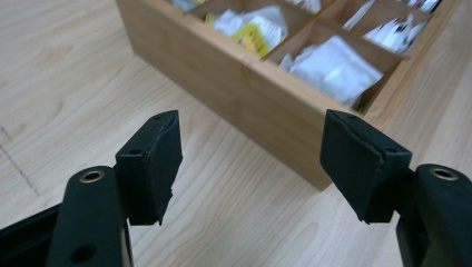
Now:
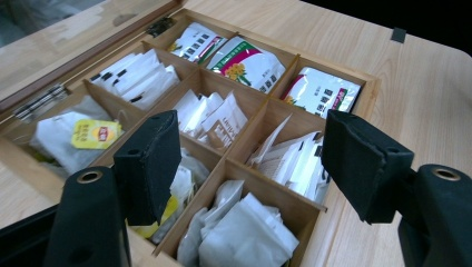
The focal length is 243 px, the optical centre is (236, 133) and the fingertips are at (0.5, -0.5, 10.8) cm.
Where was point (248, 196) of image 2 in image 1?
[337, 37]
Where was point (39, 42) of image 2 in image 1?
out of view
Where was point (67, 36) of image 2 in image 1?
out of view
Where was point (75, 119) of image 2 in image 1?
out of view
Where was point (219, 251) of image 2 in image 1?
[311, 75]
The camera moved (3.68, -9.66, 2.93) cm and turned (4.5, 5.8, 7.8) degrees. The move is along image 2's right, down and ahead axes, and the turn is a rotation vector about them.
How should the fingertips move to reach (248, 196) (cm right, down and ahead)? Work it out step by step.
In image 1: (337, 37)
Lens distortion: small
With the camera's turn undone = (337, 37) rotated by (-4.5, -5.8, -7.8) degrees = (295, 51)
Shift in y = 51 - 196 = -145 px
Pixels from centre = 51 - 133 = -82 px
Depth = (focal length × move down - pixels from centre × move ahead) / shift = (243 × (-9.66) - (-82) × 2.93) / (-145) = (-2347.38 - (-240.26)) / (-145) = -2107.12 / (-145) = 14.5 cm
Right of the camera = (x - centre x) × depth / focal length = (248 - 236) × 14.5 / 243 = 0.7 cm
Down from the camera = (y - centre y) × depth / focal length = (196 - 133) × 14.5 / 243 = 3.8 cm
Offset = (right, down, depth) - fingertips = (0.7, 3.8, 14.5) - (0.5, -0.5, 10.8) = (0.2, 4.3, 3.7) cm
Would closing now pinch that exact spot? no
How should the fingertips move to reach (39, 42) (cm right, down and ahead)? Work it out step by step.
In image 1: out of view, so can't triangulate
Depth by eye ≈ 18.9 cm
Right of the camera ≈ -15.5 cm
Down from the camera ≈ -7.2 cm
Offset = (right, down, depth) - fingertips = (-15.5, -7.2, 18.9) - (0.5, -0.5, 10.8) = (-16.0, -6.7, 8.1) cm
Would closing now pinch that exact spot? no
